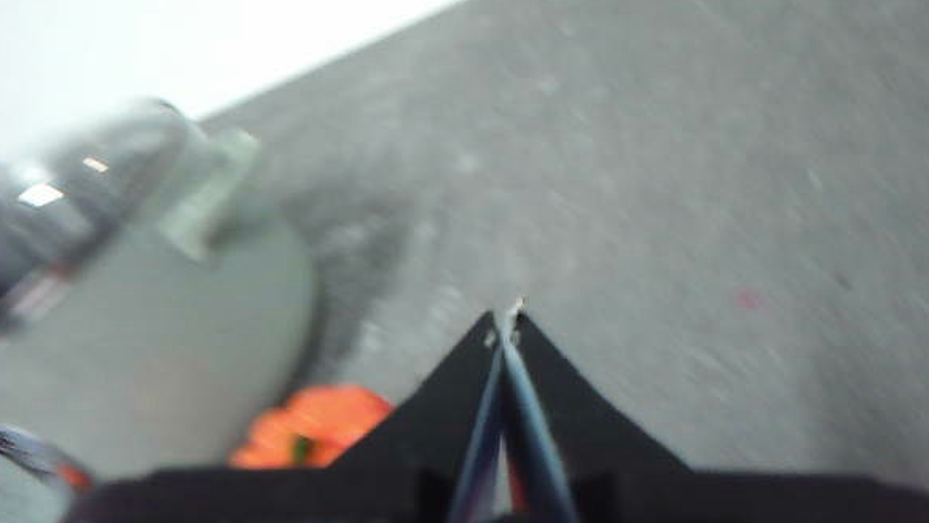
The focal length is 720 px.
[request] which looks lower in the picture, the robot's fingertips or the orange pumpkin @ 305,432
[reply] the orange pumpkin @ 305,432
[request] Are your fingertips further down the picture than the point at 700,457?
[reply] no
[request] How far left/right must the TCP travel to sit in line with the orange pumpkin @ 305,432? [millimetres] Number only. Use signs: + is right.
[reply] -78
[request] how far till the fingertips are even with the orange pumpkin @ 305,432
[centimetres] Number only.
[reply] 11.6
